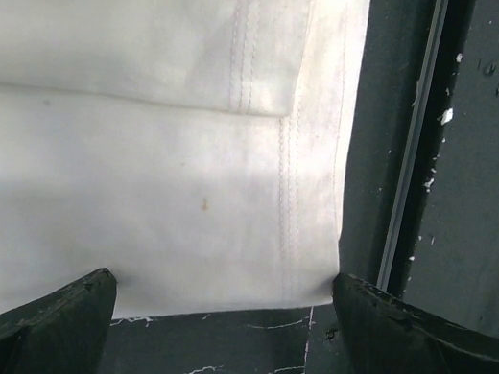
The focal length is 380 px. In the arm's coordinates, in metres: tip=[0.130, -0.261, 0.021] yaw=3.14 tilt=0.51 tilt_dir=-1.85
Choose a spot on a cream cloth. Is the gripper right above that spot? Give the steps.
Cream cloth: pixel (208, 209)
Spot straight below the gripper: (223, 272)
Error right in the picture ≈ -0.006 m
Error up in the picture ≈ 0.028 m
Picture right, in the arm's axes = (cos(yaw), sin(yaw)) = (cos(3.14), sin(3.14)) = (-1.000, 0.002)
Picture up, in the arm's axes = (-sin(yaw), cos(yaw)) = (-0.002, -1.000)
Move = error right × picture right + error up × picture up = -0.006 × (-1.000, 0.002) + 0.028 × (-0.002, -1.000) = (0.006, -0.028) m
Target = tip + move = (0.130, -0.261) + (0.006, -0.028) = (0.136, -0.289) m
Distance to move = √(0.006² + (-0.028)²) = 0.029 m
Lined up (within 0.02 m)? 0.029 ≥ 0.02, so no
